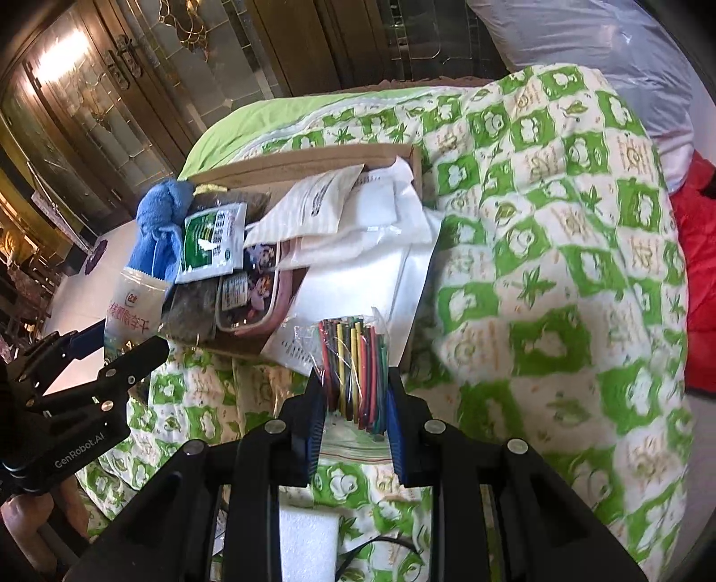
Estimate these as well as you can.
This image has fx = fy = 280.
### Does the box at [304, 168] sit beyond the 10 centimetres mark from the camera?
yes

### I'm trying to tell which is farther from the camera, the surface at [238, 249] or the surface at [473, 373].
the surface at [238, 249]

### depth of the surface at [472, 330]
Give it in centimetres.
about 14.6 centimetres

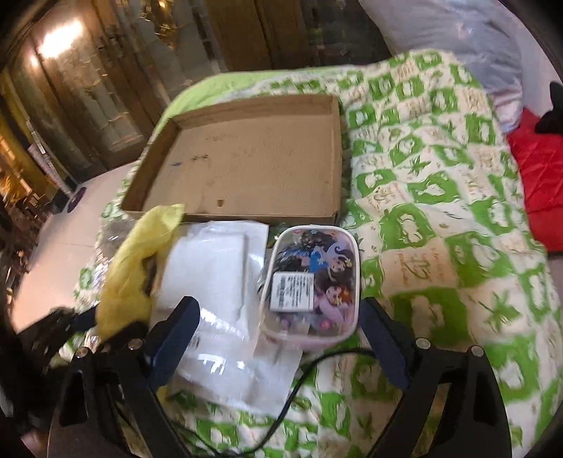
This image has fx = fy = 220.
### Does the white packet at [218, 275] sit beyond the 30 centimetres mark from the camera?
no

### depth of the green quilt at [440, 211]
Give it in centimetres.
about 12.6 centimetres

